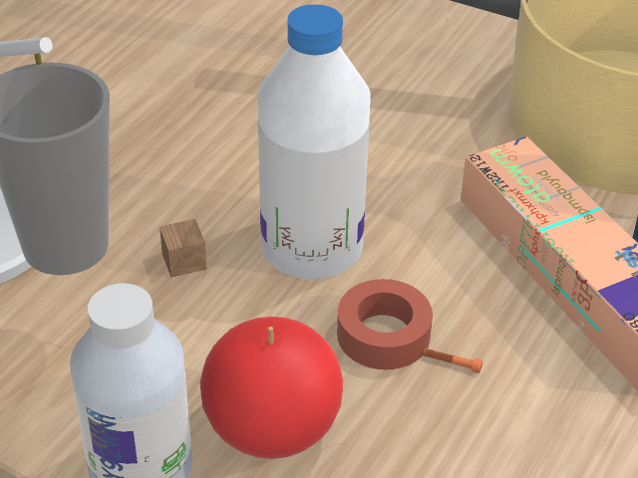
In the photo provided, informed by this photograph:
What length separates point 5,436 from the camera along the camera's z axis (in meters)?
0.697

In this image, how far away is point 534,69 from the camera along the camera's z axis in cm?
84.2

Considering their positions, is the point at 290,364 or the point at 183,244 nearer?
the point at 290,364

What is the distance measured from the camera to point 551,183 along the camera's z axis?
2.625ft

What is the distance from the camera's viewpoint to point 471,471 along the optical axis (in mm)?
684

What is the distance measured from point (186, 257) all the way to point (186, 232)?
1.5 centimetres

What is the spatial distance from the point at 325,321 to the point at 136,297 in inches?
7.10

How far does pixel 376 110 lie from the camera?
91.5 cm

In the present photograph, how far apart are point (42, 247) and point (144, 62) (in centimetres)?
30.9

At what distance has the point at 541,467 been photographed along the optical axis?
687mm

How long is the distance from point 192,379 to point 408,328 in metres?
0.125

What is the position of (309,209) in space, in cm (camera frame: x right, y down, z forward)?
(-0.5, -1.7, 75.1)

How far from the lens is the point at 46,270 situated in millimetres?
691

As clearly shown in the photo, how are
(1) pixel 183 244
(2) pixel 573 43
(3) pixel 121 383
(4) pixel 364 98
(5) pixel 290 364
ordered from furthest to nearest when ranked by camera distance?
(2) pixel 573 43 > (1) pixel 183 244 > (4) pixel 364 98 > (5) pixel 290 364 > (3) pixel 121 383

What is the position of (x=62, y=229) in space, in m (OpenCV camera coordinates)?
(-0.132, -0.005, 0.666)

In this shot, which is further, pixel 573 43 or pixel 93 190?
pixel 573 43

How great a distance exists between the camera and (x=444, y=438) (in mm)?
700

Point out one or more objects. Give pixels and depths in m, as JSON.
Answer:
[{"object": "bolt", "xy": [455, 359], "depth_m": 0.734}]
